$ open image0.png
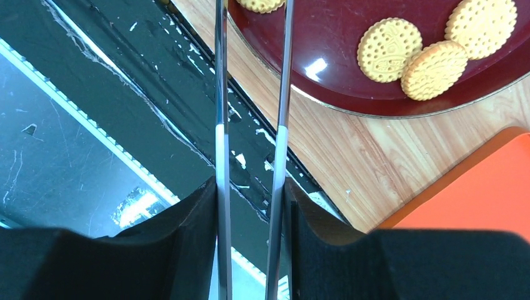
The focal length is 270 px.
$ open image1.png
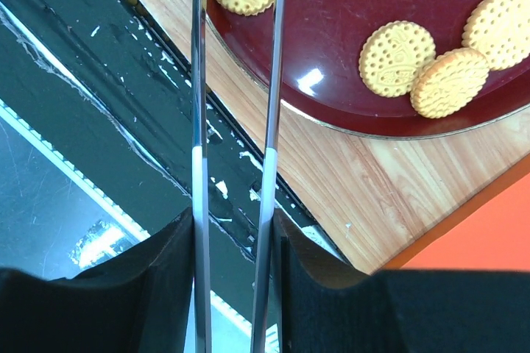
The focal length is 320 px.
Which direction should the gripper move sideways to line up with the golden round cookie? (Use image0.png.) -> Right
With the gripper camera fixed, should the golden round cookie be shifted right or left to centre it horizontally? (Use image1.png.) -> Left
